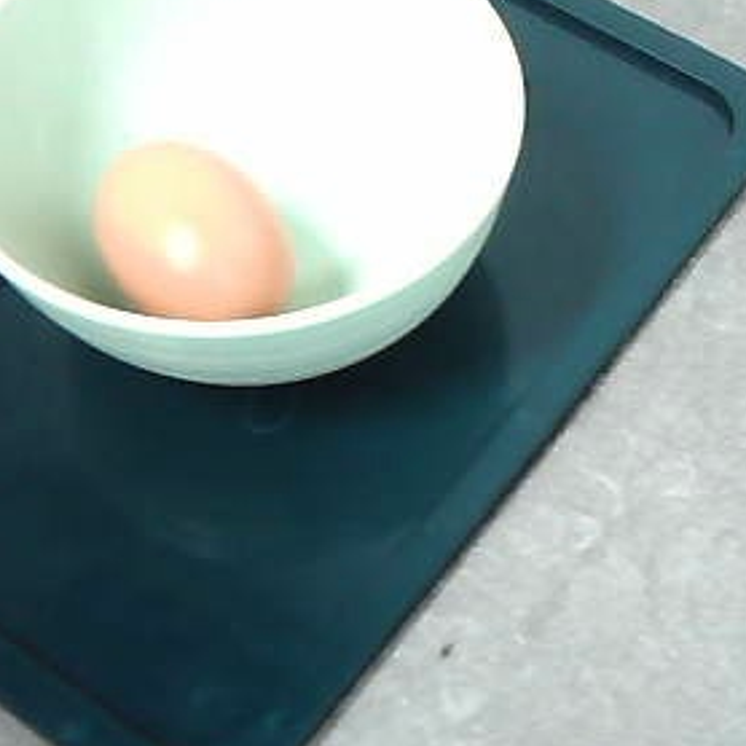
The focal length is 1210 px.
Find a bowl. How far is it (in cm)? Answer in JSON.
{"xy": [291, 38], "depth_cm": 32.4}
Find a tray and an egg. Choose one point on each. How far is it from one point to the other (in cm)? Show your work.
Tray: at (167, 567), depth ~ 29.1 cm
Egg: at (191, 240), depth ~ 27.8 cm
Gap in the image plane ~ 7.6 cm
Depth gap = 29.1 - 27.8 = 1.3 cm
Total distance = sqrt(gap in the image plane**2 + depth gap**2) = sqrt(7.6**2 + 1.3**2) = 7.7 cm
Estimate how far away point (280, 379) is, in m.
0.28
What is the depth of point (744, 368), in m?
0.33
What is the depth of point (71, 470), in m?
0.30
